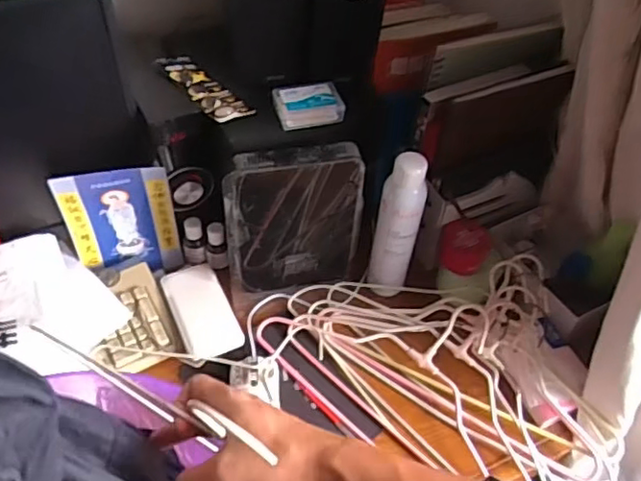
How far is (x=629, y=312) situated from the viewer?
2.179 ft

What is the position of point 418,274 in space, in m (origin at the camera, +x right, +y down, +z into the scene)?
(0.151, 0.052, 0.942)

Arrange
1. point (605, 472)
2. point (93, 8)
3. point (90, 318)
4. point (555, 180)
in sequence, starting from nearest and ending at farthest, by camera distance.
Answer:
point (93, 8) → point (605, 472) → point (90, 318) → point (555, 180)

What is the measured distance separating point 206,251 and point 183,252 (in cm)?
3.5

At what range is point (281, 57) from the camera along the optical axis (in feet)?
2.564

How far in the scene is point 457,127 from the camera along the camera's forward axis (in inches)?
30.49

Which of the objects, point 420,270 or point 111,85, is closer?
point 111,85

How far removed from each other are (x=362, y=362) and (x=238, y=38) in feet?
1.517

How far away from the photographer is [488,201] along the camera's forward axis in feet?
2.938

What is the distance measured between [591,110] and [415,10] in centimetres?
37.9

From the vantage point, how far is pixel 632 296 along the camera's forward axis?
0.656 meters

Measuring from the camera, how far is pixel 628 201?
787 millimetres

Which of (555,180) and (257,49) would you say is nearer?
(257,49)

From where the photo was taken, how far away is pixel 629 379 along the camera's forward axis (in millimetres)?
707

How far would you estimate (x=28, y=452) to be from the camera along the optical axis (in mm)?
314

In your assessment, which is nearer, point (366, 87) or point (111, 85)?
point (111, 85)

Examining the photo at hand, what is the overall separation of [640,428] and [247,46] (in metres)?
0.697

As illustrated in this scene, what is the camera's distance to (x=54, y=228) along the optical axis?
2.733 ft

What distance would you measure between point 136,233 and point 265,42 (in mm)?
326

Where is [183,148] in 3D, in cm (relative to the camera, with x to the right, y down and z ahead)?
(-19.7, -13.2, 87.7)

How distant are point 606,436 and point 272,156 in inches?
21.26

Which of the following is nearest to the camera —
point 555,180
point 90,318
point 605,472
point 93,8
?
point 93,8

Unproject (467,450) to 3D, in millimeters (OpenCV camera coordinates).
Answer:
(180, 257, 751)
